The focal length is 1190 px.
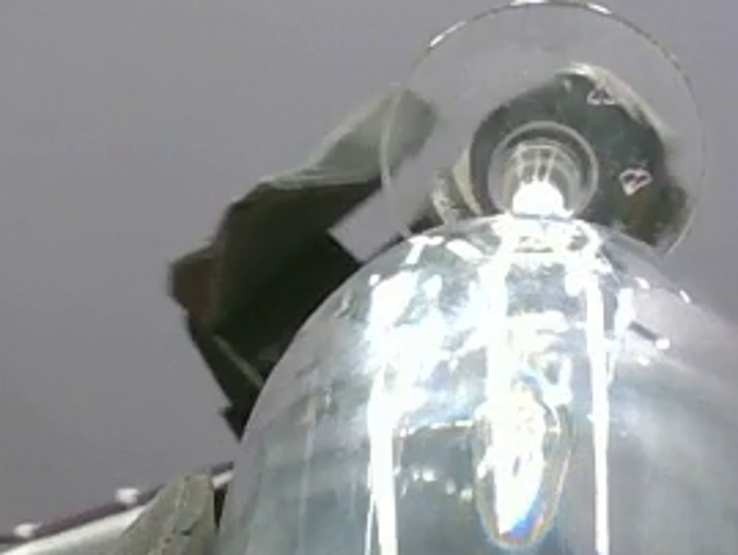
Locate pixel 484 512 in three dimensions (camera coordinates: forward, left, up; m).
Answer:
(0.117, -0.011, -0.023)

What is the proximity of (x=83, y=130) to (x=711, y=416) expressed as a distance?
764 mm

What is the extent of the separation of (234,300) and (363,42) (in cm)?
54.5

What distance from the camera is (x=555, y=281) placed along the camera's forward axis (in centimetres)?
15.0

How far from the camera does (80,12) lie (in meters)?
0.841

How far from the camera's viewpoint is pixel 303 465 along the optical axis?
0.131m

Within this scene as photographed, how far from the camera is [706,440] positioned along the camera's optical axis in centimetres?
13.4

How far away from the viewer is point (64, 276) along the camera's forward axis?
34.17 inches

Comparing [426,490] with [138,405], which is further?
[138,405]

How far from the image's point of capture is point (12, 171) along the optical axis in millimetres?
855

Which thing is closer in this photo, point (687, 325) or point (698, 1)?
point (687, 325)

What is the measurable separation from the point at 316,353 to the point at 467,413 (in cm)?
2.7

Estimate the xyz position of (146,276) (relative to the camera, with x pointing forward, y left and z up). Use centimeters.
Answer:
(87.0, 16.4, 0.0)

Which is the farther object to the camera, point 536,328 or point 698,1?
point 698,1

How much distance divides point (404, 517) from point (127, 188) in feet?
2.521

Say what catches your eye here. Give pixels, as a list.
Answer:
- glass [511, 501]

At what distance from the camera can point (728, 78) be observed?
85.7cm

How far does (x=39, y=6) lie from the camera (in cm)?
83.9
